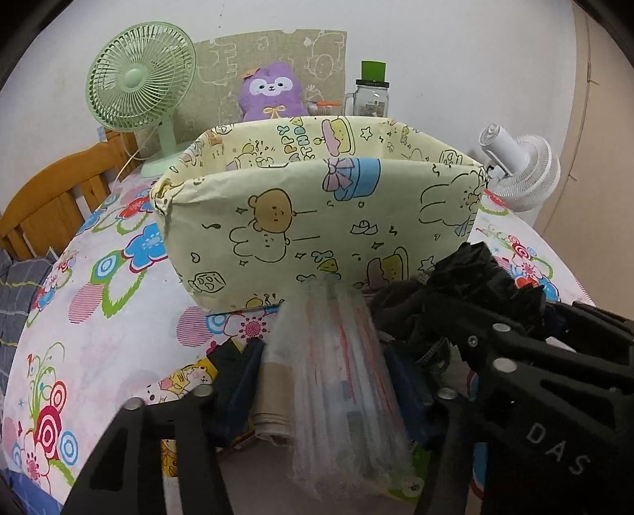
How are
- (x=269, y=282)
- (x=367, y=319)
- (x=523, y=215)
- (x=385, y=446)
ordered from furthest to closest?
(x=523, y=215)
(x=269, y=282)
(x=367, y=319)
(x=385, y=446)

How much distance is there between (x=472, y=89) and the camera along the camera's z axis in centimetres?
54.0

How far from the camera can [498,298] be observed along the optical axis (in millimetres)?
92

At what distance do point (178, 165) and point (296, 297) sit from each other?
110 millimetres

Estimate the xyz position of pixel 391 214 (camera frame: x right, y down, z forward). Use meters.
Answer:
(0.040, -0.023, 0.131)

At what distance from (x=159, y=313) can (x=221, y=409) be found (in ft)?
0.459

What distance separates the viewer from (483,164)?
726mm

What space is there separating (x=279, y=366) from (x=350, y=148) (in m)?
0.224

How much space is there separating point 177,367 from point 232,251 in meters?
0.088

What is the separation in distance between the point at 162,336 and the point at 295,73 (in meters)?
0.612

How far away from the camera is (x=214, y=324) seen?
160 millimetres

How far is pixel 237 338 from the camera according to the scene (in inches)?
5.97

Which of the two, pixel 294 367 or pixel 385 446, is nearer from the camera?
pixel 385 446

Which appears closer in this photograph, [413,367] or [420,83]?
[413,367]

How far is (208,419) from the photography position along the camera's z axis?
0.059m

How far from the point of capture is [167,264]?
0.209m

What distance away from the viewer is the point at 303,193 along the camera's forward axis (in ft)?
0.365

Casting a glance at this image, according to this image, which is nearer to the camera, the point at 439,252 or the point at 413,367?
the point at 413,367

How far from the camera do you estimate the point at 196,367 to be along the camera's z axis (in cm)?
11.2

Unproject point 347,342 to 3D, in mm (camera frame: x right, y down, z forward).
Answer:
(13, 35, 98)

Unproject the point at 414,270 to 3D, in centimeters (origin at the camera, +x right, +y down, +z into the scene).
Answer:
(6.9, 0.9, 16.9)

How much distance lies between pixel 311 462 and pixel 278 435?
0.018 metres

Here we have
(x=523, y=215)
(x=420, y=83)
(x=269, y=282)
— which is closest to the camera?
(x=269, y=282)
